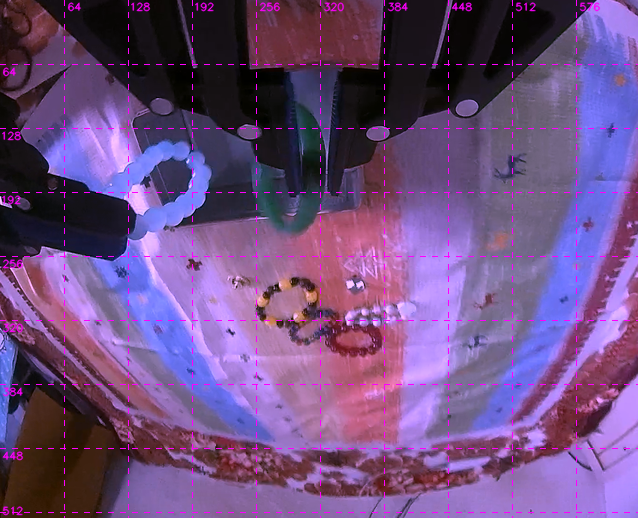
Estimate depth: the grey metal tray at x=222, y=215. 198 millimeters or so.
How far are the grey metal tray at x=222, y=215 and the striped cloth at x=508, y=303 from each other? About 327 millimeters apart.
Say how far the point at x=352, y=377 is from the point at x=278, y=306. Approximately 178 millimeters.
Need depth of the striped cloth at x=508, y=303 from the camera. 293 millimeters or so.
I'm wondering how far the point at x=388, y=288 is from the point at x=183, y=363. Just about 385 millimeters.
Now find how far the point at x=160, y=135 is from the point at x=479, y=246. Roughly 293 millimeters in a straight line.
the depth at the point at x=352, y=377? Maybe 414 millimeters.
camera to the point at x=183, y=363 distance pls 452 millimeters.
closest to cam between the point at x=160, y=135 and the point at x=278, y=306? The closer one is the point at x=160, y=135.
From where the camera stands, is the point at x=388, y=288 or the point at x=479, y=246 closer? Should be the point at x=479, y=246.
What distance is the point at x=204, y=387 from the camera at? 500 millimeters, roughly.
